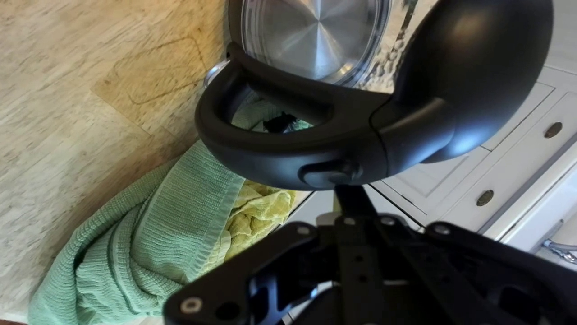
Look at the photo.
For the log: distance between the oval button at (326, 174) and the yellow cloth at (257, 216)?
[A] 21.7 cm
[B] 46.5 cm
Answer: [A]
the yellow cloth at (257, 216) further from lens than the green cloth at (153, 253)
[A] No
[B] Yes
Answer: [B]
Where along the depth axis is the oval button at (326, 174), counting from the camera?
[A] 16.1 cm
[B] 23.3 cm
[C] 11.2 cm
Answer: [A]
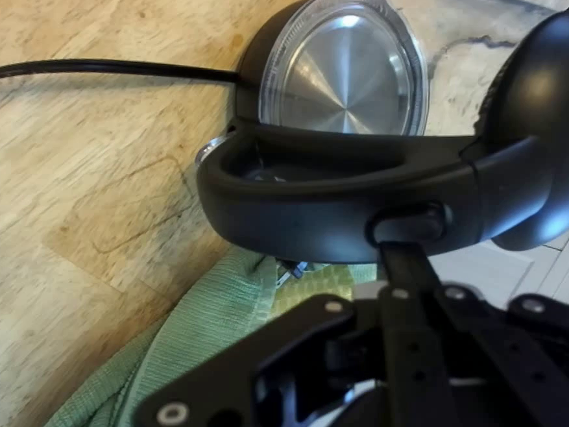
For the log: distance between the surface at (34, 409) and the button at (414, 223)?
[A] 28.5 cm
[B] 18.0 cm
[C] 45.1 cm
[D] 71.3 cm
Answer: [A]
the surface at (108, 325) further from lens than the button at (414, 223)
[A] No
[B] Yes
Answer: [B]
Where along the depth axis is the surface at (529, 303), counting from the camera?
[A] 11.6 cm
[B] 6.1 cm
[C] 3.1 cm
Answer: [A]
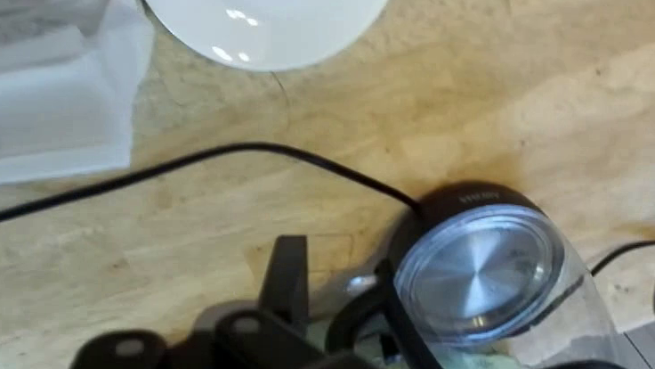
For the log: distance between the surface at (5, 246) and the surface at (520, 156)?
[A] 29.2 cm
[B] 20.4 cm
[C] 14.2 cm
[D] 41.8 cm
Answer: [D]
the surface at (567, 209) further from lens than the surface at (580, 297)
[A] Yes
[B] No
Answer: [A]
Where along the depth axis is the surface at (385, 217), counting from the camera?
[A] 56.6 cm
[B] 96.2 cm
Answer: [A]
